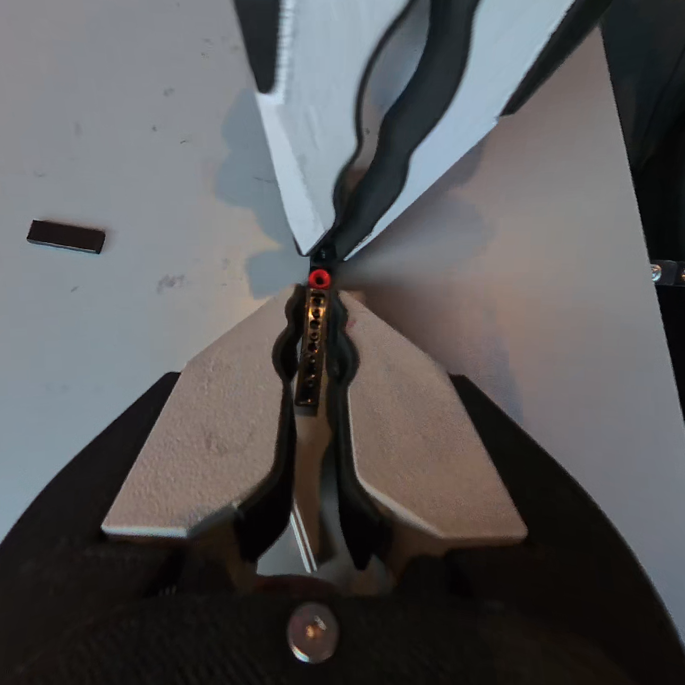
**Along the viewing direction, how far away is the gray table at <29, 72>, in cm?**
15.5 cm

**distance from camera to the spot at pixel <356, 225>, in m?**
0.134 m

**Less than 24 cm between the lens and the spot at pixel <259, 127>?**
yes

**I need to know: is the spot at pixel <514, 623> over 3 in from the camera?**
no

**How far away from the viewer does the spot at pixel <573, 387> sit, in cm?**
16.2 cm

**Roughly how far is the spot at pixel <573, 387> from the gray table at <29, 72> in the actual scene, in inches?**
9.3 in

